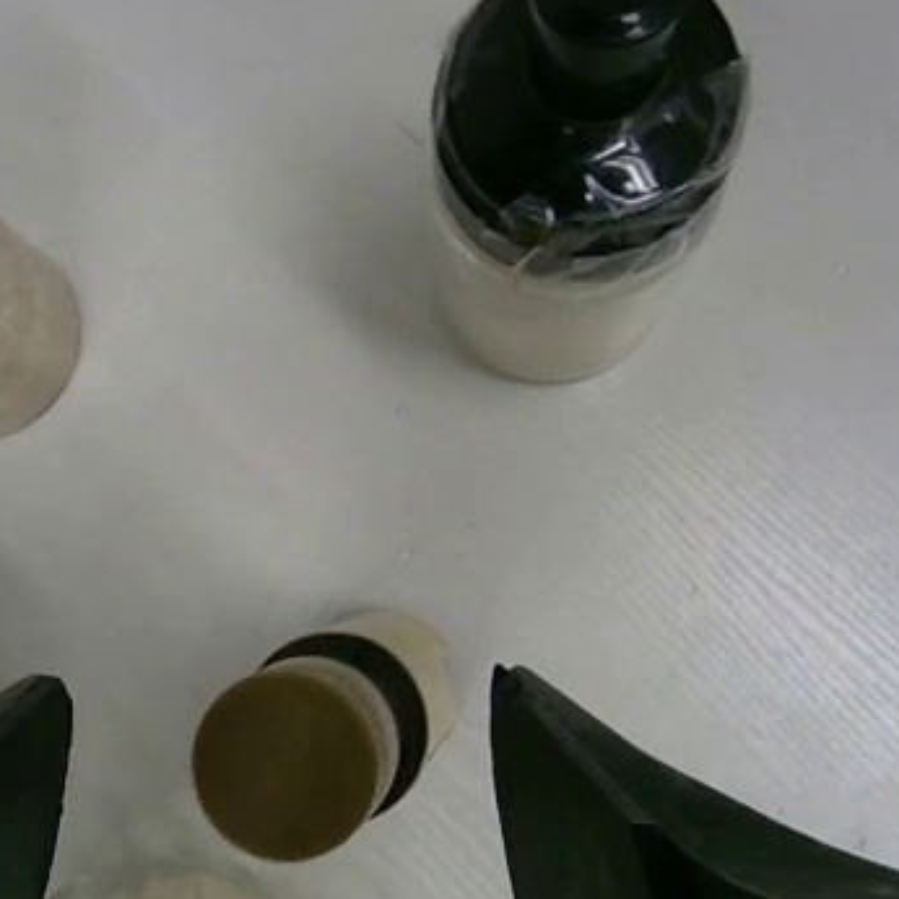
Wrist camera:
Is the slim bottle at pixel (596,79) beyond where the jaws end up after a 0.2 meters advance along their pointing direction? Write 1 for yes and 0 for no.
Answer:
0
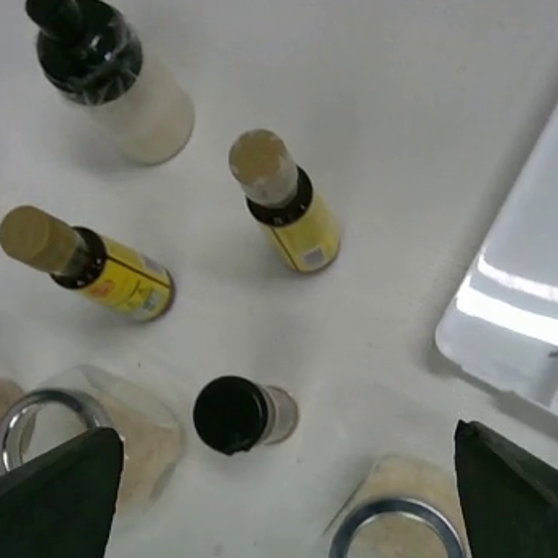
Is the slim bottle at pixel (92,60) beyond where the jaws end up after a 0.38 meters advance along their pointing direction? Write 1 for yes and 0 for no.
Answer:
0
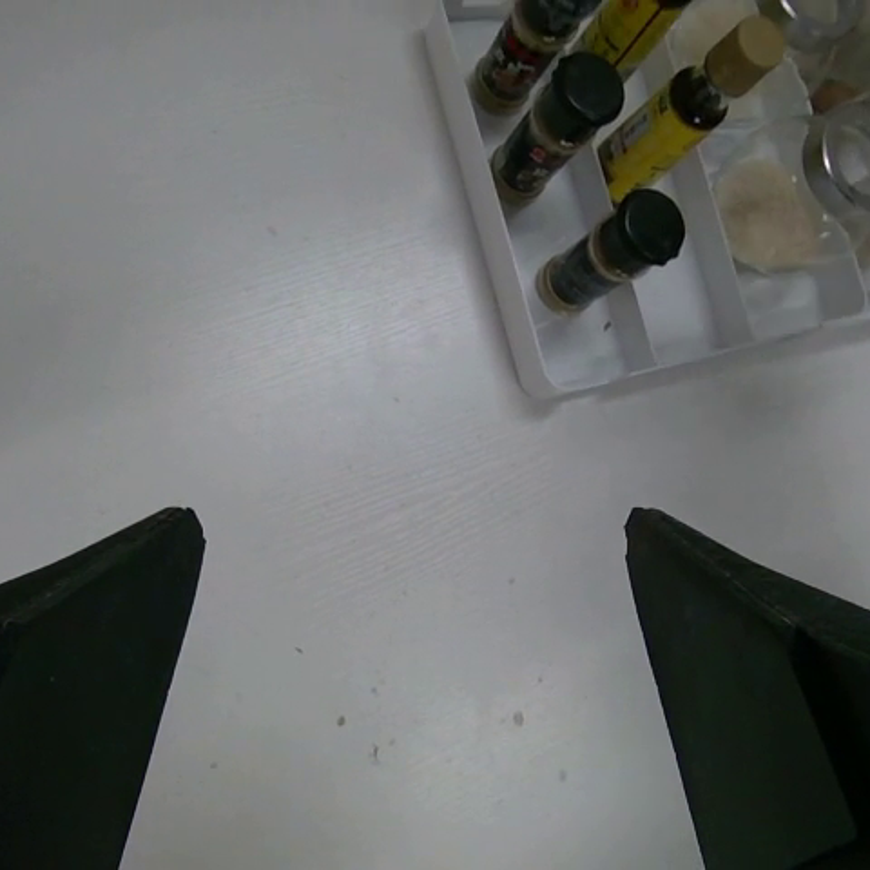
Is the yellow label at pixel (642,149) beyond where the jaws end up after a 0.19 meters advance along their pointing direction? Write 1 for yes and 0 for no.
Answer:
1
